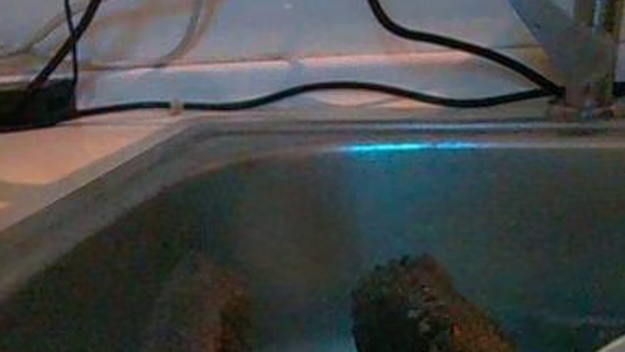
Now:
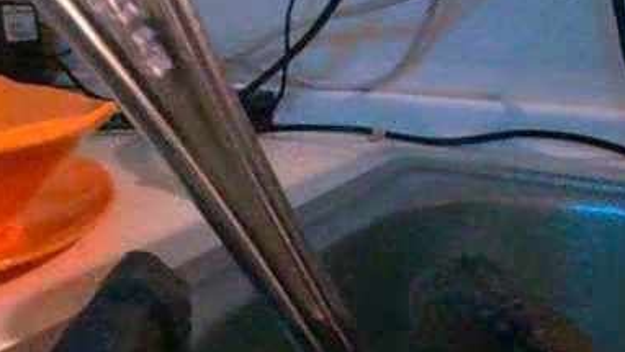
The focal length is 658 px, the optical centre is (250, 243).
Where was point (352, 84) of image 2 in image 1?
[146, 61]
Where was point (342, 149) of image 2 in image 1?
[143, 126]
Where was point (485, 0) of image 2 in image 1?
out of view
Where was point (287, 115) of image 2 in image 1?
[89, 100]
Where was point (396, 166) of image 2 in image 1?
[191, 134]
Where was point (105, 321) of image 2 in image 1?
on the gripper
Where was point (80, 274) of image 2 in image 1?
out of view
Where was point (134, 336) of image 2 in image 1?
on the gripper
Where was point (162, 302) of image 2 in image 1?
on the gripper
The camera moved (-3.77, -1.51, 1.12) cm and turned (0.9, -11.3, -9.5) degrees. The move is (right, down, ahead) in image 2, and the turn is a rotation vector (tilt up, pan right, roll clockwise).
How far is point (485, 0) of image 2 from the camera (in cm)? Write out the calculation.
Match in image 1: out of view, so can't triangulate
Estimated depth ≈ 48.5 cm
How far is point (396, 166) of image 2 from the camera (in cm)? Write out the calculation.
Match in image 1: (191, 134)
Lens distortion: small
Without the rotation = (191, 134) rotated by (-0.9, 11.3, 9.5) degrees = (339, 147)
Shift in x = 339 - 396 = -57 px
Pixels from centre = 339 - 250 = 89 px
Depth = (focal length × move right - pixels from centre × move ahead) / shift = (658 × (-3.77) - 89 × 1.12) / (-57) = (-2480.66 - 99.68) / (-57) = -2580.34 / (-57) = 45.3 cm
